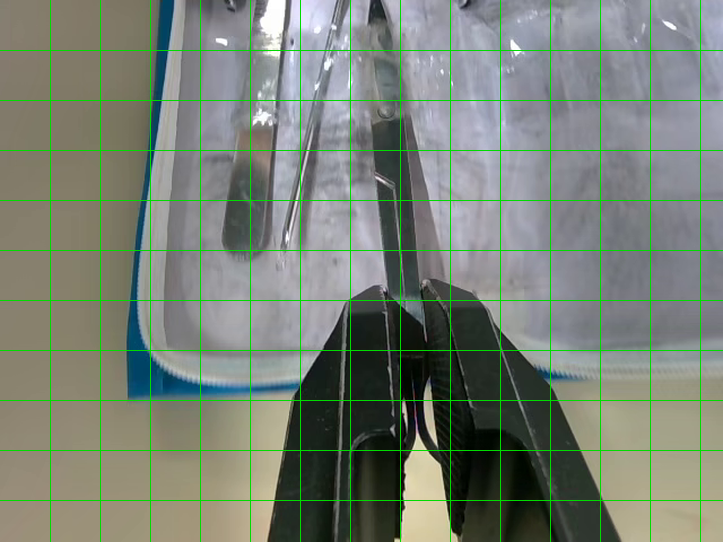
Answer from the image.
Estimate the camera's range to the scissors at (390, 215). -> 0.116 metres.
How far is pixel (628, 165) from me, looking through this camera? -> 0.116 metres.
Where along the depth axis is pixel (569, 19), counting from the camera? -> 0.125 metres.
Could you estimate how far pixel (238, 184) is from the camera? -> 0.125 metres.
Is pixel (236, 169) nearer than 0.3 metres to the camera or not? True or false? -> True.
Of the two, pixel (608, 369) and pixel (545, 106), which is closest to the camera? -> Pixel (608, 369).
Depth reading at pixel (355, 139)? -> 0.122 metres.
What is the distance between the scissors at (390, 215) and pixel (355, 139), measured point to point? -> 0.024 metres.
